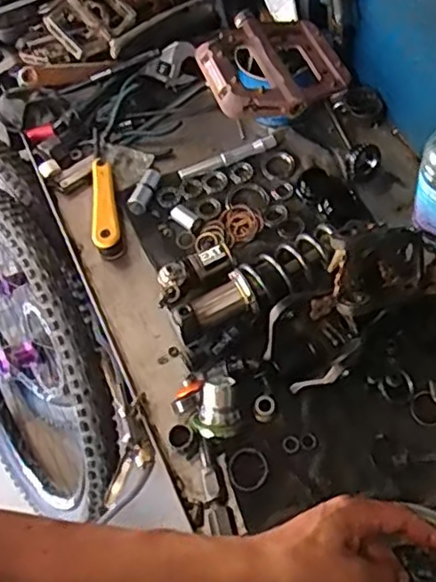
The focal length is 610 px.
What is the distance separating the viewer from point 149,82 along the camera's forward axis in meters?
0.827

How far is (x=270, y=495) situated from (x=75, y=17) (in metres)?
0.642

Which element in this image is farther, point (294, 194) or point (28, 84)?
point (28, 84)

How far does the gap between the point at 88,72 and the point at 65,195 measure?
0.585 feet

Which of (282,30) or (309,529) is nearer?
(309,529)

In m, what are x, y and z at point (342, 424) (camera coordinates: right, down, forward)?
(0.117, 0.121, 0.589)

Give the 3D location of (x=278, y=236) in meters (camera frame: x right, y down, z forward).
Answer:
(0.070, -0.065, 0.700)

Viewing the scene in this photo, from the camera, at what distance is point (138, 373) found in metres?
0.653

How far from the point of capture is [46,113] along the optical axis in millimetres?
794

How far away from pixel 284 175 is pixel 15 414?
1001 millimetres

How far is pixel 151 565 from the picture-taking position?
412 mm

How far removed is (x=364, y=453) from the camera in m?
0.576

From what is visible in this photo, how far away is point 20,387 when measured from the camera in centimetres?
146.5

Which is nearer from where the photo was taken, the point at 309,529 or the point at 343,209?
the point at 309,529

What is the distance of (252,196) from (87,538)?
0.430m

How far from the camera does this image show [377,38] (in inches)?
27.88

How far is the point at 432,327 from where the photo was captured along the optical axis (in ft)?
2.084

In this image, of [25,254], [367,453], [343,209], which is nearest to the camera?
[367,453]

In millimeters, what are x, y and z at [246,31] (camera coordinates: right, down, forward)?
(23, -213, 476)

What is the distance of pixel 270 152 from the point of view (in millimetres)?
754

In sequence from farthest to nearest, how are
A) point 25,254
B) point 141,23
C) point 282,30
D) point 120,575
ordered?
1. point 25,254
2. point 141,23
3. point 282,30
4. point 120,575

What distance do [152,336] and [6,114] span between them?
0.387 meters

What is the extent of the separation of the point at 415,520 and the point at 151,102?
22.76 inches
